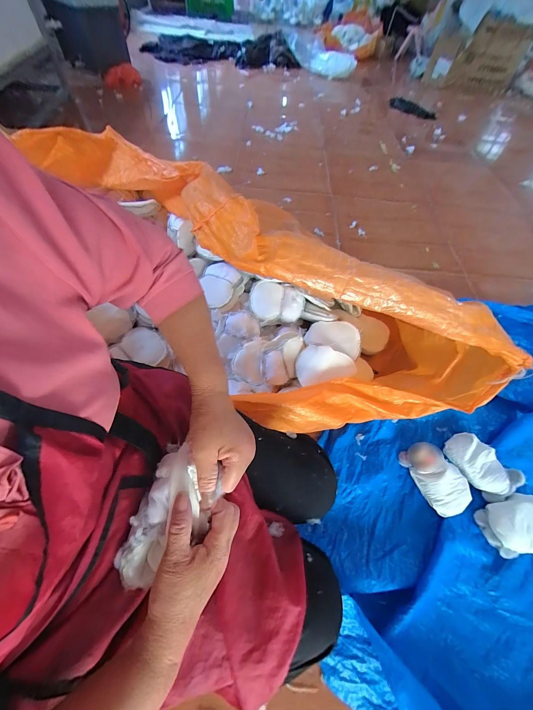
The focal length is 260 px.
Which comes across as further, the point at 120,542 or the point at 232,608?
the point at 232,608

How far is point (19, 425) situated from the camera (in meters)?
0.171

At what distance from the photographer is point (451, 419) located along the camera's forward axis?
32.66 inches

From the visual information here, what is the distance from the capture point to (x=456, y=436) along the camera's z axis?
2.599ft

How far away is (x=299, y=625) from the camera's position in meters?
0.306

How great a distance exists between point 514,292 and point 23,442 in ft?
5.669

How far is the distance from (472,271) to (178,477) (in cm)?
155.7

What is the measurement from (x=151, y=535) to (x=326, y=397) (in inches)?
20.04

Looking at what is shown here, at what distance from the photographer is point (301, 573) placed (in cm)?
34.1

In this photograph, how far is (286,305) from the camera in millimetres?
842

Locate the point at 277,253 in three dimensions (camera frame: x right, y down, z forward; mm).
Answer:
(19, -174, 449)

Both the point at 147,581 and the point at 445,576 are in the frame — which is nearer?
the point at 147,581

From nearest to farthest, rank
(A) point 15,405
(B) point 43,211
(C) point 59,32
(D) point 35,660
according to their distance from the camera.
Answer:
(A) point 15,405
(B) point 43,211
(D) point 35,660
(C) point 59,32

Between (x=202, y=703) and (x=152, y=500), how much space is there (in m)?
0.563

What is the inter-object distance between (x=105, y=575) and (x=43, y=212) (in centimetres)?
34.1

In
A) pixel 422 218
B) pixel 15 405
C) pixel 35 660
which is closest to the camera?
pixel 15 405

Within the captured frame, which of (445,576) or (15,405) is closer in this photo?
(15,405)

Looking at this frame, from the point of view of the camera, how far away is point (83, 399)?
0.228m

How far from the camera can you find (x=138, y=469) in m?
0.312

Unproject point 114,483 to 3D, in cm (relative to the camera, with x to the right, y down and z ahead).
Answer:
(-16.3, 13.7, 27.9)

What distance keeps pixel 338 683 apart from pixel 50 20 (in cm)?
329.7

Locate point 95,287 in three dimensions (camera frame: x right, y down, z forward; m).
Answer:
(-0.161, -0.063, 0.246)

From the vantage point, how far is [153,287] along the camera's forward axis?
330 millimetres
